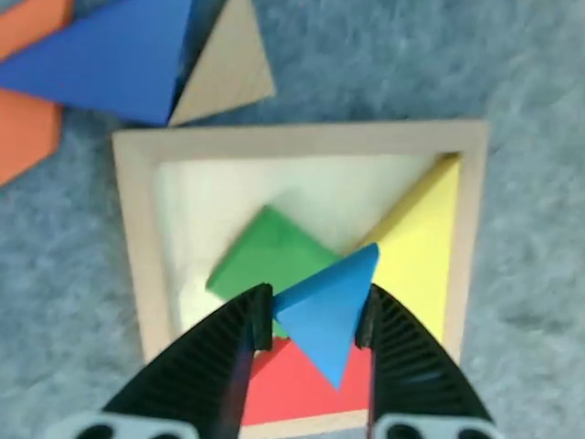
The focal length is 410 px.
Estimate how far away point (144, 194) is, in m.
0.129
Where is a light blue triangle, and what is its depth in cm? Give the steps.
Position in the image: (324, 315)
Opposite edges: (280, 292), (359, 317)
Span in the image = √((359 - 280)² + (317 - 292)²) = 83 px
Actual span ≈ 2.3 cm
Distance from the camera = focal length · actual span / span in the image = 410 · 2.3 / 83 = 11.4 cm
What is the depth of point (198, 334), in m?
0.097
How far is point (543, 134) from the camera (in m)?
0.155
